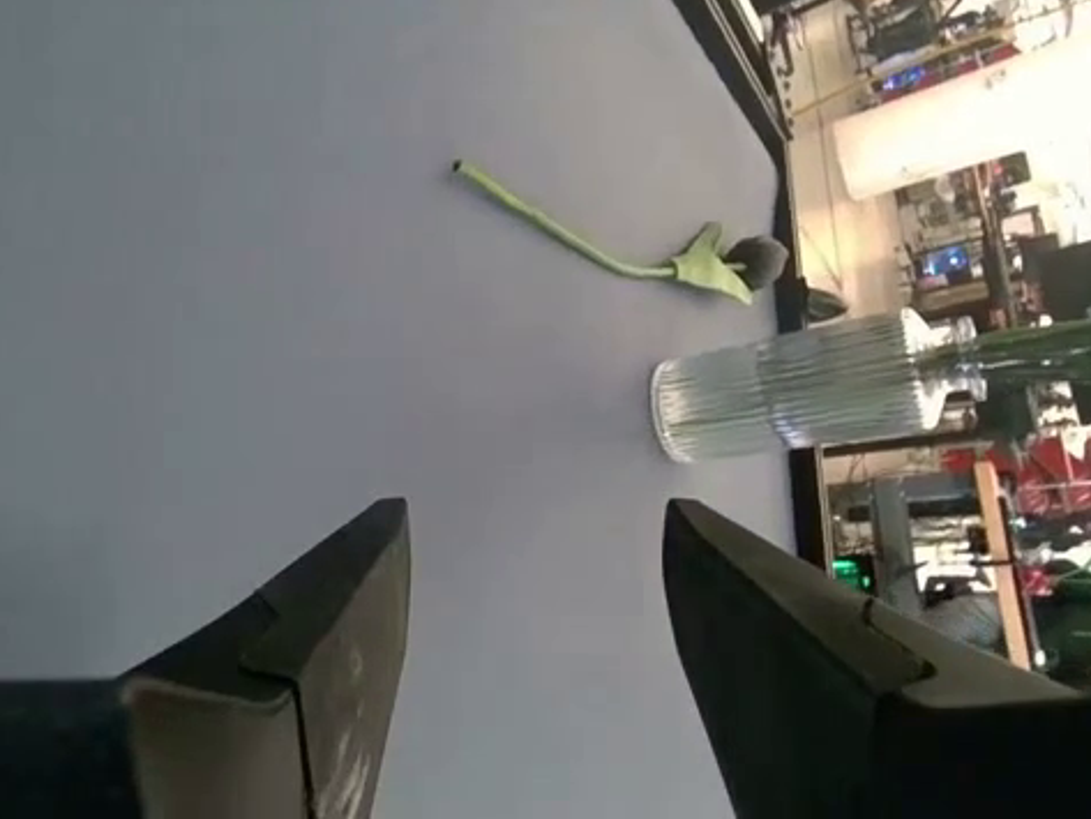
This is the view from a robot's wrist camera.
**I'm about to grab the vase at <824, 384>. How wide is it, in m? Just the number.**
0.050

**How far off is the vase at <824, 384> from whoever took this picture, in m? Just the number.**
0.319

